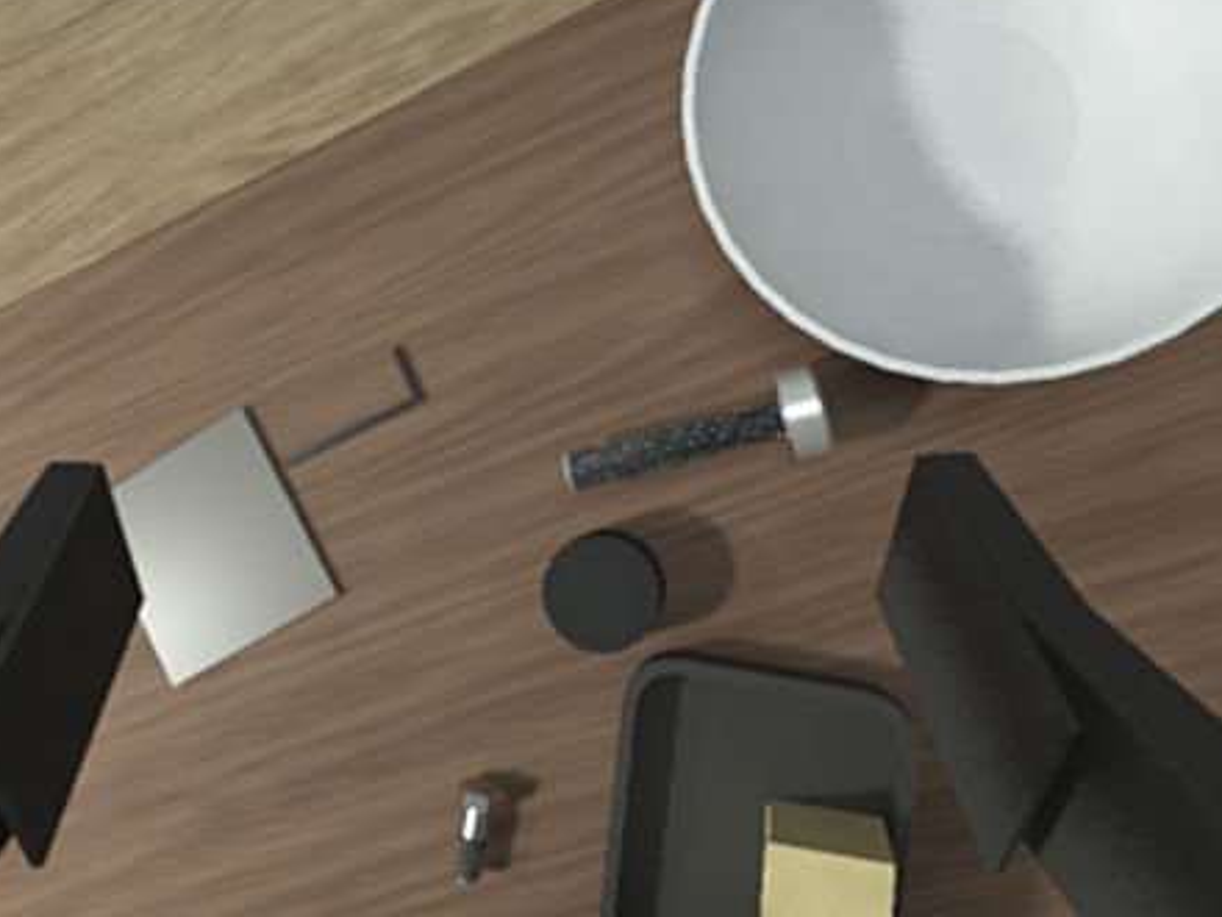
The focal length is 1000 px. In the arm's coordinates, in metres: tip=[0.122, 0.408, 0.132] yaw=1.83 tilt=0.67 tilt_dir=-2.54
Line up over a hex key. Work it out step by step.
Hex key: pixel (367, 423)
Spot straight below the gripper: (675, 451)
Gap right in the image ≈ -0.120 m
Gap up in the image ≈ 0.010 m
Image right, in the arm's axes = (cos(yaw), sin(yaw)) = (cos(1.83), sin(1.83)) = (-0.256, 0.967)
Image up, in the arm's axes = (-sin(yaw), cos(yaw)) = (-0.967, -0.256)
Move = gap right × image right + gap up × image up = -0.120 × (-0.256, 0.967) + 0.010 × (-0.967, -0.256) = (0.021, -0.119) m
New position = tip + move = (0.122, 0.408) + (0.021, -0.119) = (0.143, 0.289) m
Length of the move = √(0.021² + (-0.119)²) = 0.121 m
Lined up already (within 0.02 m)? 0.121 ≥ 0.02, so no
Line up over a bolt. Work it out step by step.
Bolt: pixel (709, 437)
Spot straight below the gripper: (675, 451)
Gap right in the image ≈ 0.011 m
Gap up in the image ≈ 0.004 m
Image right, in the arm's axes = (cos(yaw), sin(yaw)) = (cos(1.83), sin(1.83)) = (-0.256, 0.967)
Image up, in the arm's axes = (-sin(yaw), cos(yaw)) = (-0.967, -0.256)
Move = gap right × image right + gap up × image up = 0.011 × (-0.256, 0.967) + 0.004 × (-0.967, -0.256) = (-0.007, 0.010) m
New position = tip + move = (0.122, 0.408) + (-0.007, 0.010) = (0.115, 0.418) m
Length of the move = √((-0.007)² + 0.010²) = 0.012 m
Lined up already (within 0.02 m)? 0.012 < 0.02, so yes
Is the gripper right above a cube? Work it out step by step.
Cube: pixel (826, 862)
Spot straight below the gripper: (675, 451)
Gap right in the image ≈ 0.047 m
Gap up in the image ≈ -0.127 m
Image right, in the arm's axes = (cos(yaw), sin(yaw)) = (cos(1.83), sin(1.83)) = (-0.256, 0.967)
Image up, in the arm's axes = (-sin(yaw), cos(yaw)) = (-0.967, -0.256)
Move = gap right × image right + gap up × image up = 0.047 × (-0.256, 0.967) + (-0.127) × (-0.967, -0.256) = (0.111, 0.078) m
New position = tip + move = (0.122, 0.408) + (0.111, 0.078) = (0.233, 0.486) m
Length of the move = √(0.111² + 0.078²) = 0.136 m
Lined up (within 0.02 m)? 0.136 ≥ 0.02, so no
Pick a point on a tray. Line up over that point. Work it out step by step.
Tray: pixel (729, 773)
Spot straight below the gripper: (675, 451)
Gap right in the image ≈ 0.016 m
Gap up in the image ≈ -0.116 m
Image right, in the arm's axes = (cos(yaw), sin(yaw)) = (cos(1.83), sin(1.83)) = (-0.256, 0.967)
Image up, in the arm's axes = (-sin(yaw), cos(yaw)) = (-0.967, -0.256)
Move = gap right × image right + gap up × image up = 0.016 × (-0.256, 0.967) + (-0.116) × (-0.967, -0.256) = (0.108, 0.045) m
New position = tip + move = (0.122, 0.408) + (0.108, 0.045) = (0.230, 0.453) m
Length of the move = √(0.108² + 0.045²) = 0.117 m
Lined up already (within 0.02 m)? 0.117 ≥ 0.02, so no
